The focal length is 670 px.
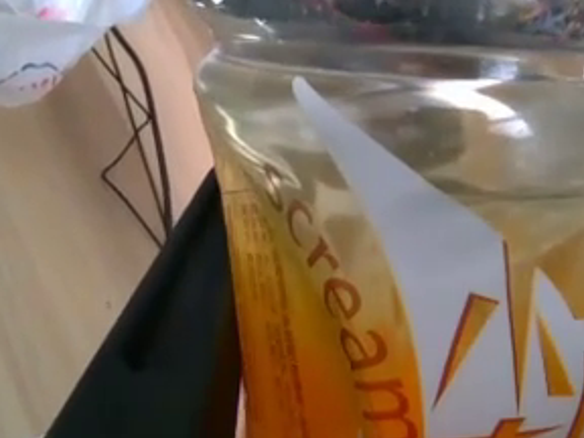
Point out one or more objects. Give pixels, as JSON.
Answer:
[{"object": "bottle", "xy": [430, 240]}]

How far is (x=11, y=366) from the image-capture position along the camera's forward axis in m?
0.288

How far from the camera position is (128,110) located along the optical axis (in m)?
0.607

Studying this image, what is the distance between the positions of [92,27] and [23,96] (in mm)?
52

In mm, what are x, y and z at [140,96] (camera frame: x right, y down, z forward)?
(-134, -111, 613)

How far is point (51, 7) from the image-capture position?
0.414 meters

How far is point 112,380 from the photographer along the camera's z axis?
81 mm

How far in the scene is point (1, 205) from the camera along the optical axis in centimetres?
35.8

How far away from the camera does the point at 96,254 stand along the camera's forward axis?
1.369ft

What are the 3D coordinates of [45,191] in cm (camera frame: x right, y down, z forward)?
(-14.4, -1.7, 41.0)

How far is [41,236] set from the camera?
37.4 centimetres

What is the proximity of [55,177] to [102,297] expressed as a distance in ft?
0.299

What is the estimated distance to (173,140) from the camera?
0.606 metres

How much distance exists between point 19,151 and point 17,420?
192 mm

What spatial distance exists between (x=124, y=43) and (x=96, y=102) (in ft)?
0.246
